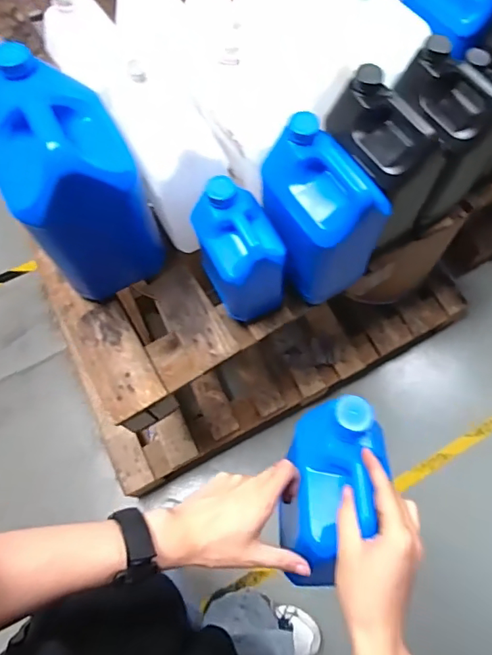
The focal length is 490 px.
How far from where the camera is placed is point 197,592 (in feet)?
4.368

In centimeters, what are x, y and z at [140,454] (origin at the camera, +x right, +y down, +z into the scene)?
(-26.2, 31.6, 131.6)

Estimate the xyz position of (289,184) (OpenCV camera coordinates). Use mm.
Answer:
(64, -206, 671)

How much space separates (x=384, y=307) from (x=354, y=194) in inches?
35.45

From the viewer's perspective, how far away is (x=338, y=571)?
45.3 cm

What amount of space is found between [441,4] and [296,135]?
0.478 metres

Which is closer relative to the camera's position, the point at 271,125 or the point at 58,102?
the point at 58,102

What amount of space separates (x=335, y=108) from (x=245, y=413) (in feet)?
2.841

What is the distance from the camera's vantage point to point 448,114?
70.3 cm

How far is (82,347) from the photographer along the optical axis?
86.9 cm

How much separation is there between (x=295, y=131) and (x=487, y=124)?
297 millimetres

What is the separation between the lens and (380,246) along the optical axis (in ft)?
2.846

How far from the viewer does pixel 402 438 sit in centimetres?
158.7

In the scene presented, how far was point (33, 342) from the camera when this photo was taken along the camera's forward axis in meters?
1.574

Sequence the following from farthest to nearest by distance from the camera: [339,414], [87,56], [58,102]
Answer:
[87,56], [58,102], [339,414]

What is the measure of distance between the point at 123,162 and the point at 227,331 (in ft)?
1.099

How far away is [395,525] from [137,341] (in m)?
0.542

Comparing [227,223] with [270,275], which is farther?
[270,275]

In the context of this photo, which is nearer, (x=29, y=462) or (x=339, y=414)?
(x=339, y=414)

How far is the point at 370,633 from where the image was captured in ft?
1.375

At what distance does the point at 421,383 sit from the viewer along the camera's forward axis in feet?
5.229

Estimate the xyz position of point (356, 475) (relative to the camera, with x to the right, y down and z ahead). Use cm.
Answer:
(11.2, 14.5, 49.1)

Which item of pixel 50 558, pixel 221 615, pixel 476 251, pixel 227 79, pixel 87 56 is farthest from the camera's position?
pixel 476 251
